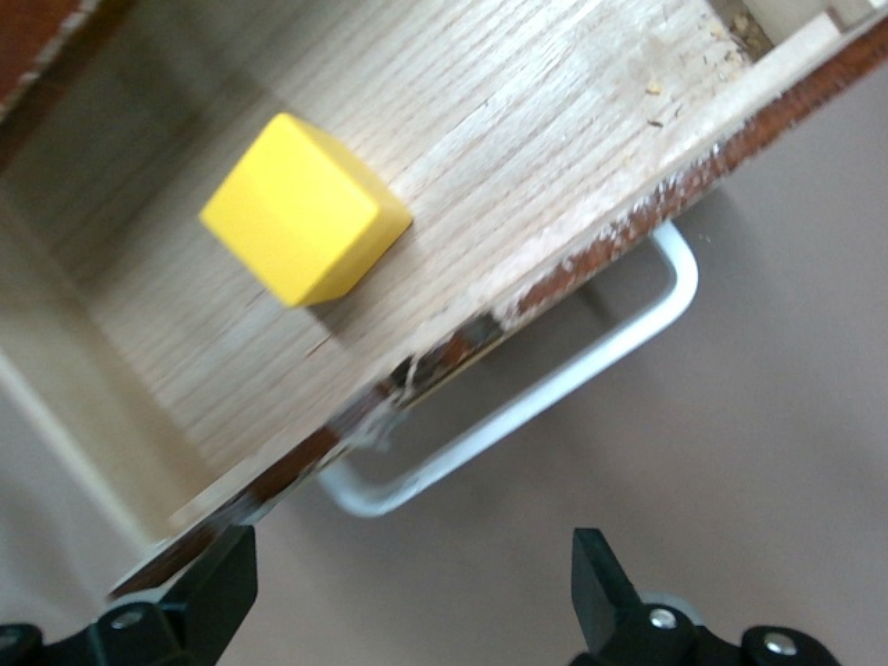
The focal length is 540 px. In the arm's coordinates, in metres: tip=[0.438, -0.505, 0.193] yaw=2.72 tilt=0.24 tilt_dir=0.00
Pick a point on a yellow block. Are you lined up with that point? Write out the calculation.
Yellow block: pixel (300, 211)
Spot straight below the gripper: (451, 470)
Offset right in the picture ≈ -0.045 m
Offset up in the picture ≈ 0.101 m
Picture right, in the arm's axes = (cos(yaw), sin(yaw)) = (cos(2.72), sin(2.72)) = (-0.912, 0.409)
Picture up, in the arm's axes = (-sin(yaw), cos(yaw)) = (-0.409, -0.912)
Move = offset right * picture right + offset up * picture up = -0.045 * (-0.912, 0.409) + 0.101 * (-0.409, -0.912) = (0.000, -0.111) m
New position = tip + move = (0.438, -0.505) + (0.000, -0.111) = (0.438, -0.616) m
Distance to move = sqrt(0.000^2 + (-0.111)^2) = 0.111 m
Lined up (within 0.02 m)? 0.111 >= 0.02, so no
